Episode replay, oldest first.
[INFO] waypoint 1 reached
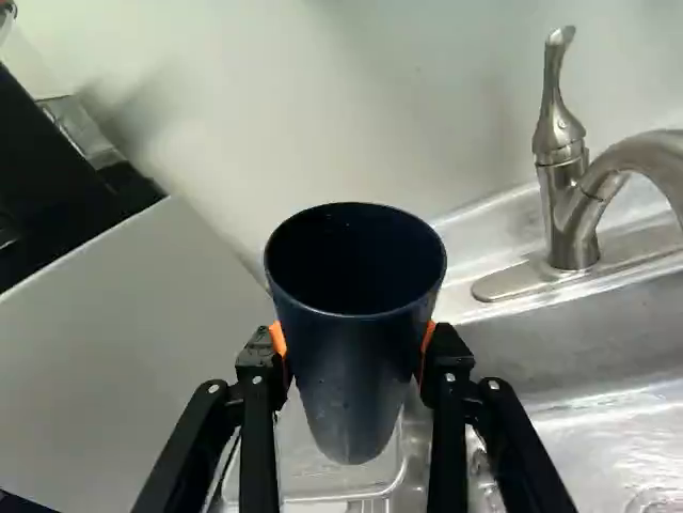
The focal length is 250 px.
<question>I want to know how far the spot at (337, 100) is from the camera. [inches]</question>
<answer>14.3 inches</answer>
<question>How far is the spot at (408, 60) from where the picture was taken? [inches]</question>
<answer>12.9 inches</answer>
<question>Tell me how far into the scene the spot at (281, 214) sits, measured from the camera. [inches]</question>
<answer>18.7 inches</answer>
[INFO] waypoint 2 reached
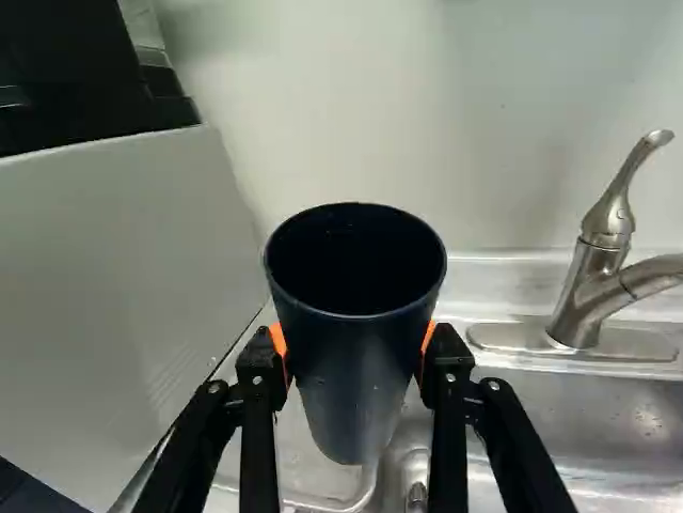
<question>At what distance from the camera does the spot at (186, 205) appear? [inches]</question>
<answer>12.2 inches</answer>
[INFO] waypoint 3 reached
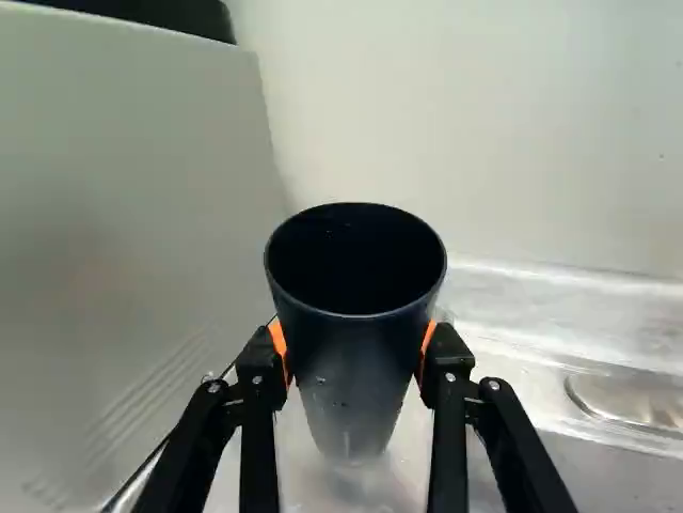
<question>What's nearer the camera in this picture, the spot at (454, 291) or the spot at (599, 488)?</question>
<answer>The spot at (599, 488)</answer>
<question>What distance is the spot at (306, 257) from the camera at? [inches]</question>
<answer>5.0 inches</answer>
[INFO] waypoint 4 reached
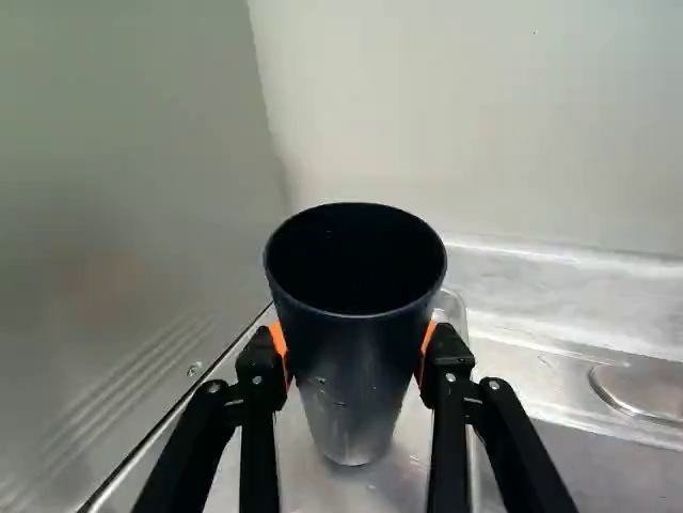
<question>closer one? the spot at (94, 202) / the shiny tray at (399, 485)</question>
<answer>The spot at (94, 202)</answer>
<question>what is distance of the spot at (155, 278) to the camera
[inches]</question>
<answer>7.2 inches</answer>
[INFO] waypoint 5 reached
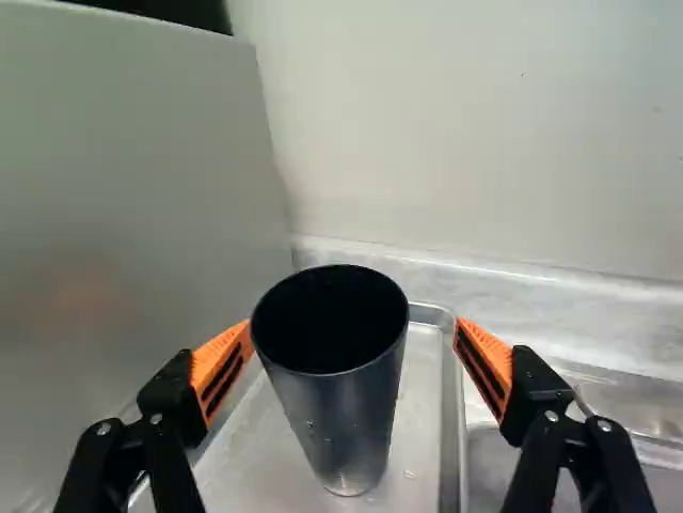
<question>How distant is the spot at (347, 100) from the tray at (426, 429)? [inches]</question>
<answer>14.2 inches</answer>
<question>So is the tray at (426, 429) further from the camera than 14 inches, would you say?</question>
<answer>Nope</answer>
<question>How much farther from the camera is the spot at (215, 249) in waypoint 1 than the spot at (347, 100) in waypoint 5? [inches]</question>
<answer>4.9 inches</answer>
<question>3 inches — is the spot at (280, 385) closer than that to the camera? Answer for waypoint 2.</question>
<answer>Nope</answer>
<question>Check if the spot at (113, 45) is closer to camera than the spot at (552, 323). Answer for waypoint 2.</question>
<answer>Yep</answer>
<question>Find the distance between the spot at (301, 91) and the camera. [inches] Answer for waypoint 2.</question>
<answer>14.7 inches</answer>
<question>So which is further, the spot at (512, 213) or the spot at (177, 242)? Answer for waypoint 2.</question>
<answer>The spot at (512, 213)</answer>
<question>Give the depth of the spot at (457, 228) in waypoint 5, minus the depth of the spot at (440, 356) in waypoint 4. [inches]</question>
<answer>8.1 inches</answer>
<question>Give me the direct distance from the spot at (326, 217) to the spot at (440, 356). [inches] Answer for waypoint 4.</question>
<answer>3.4 inches</answer>
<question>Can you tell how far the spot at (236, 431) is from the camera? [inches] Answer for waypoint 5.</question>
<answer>9.8 inches</answer>
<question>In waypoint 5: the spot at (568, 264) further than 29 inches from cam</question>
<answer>Nope</answer>
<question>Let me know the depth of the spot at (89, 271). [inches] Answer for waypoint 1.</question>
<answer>10.3 inches</answer>
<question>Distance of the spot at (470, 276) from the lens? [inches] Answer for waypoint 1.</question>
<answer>16.7 inches</answer>
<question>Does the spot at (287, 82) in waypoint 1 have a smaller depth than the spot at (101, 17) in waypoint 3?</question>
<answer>Nope</answer>
